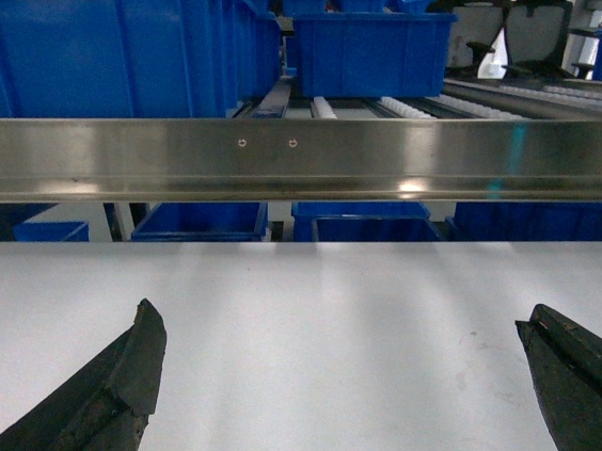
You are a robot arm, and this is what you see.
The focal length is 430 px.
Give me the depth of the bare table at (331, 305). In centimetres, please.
It's roughly 48.6 centimetres from the lens.
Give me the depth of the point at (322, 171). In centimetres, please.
It's roughly 50.9 centimetres from the lens.
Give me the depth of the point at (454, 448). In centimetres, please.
It's roughly 33.3 centimetres from the lens.
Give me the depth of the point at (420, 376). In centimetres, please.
It's roughly 39.6 centimetres from the lens.
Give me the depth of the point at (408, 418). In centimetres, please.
It's roughly 35.7 centimetres from the lens.
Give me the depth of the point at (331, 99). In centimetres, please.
It's roughly 98.7 centimetres from the lens.
